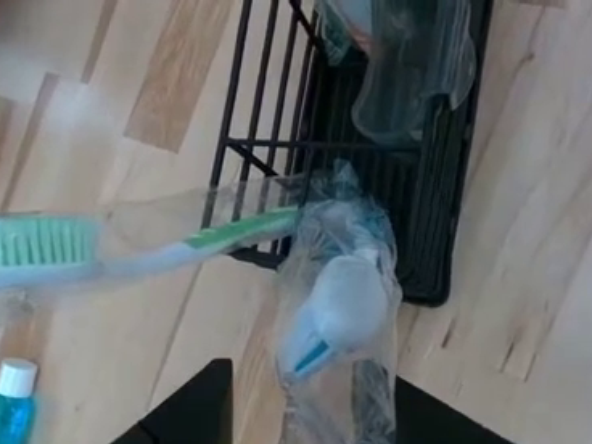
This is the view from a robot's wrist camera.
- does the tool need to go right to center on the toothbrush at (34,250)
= no
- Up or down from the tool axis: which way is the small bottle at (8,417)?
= down
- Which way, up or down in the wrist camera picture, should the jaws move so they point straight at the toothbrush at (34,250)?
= up
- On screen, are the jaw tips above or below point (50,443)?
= above
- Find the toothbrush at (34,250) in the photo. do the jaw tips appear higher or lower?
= lower
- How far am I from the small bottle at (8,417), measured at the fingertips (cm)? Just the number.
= 28.6
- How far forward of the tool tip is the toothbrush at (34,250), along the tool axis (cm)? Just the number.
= 1.5
